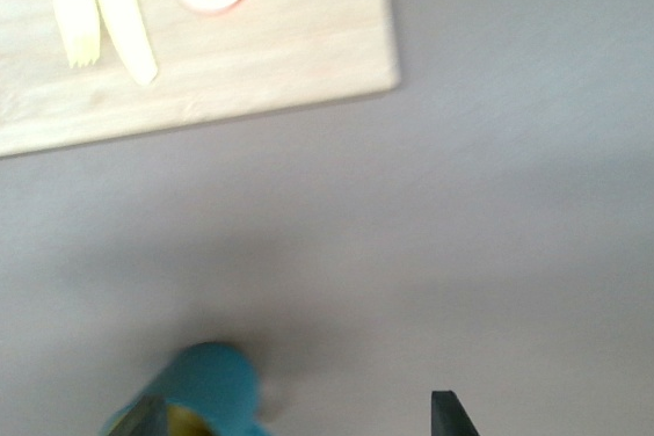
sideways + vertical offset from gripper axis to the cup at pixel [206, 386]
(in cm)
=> 6.8 cm to the left, 5.2 cm down
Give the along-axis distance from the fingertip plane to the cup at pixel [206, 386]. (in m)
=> ~0.123 m
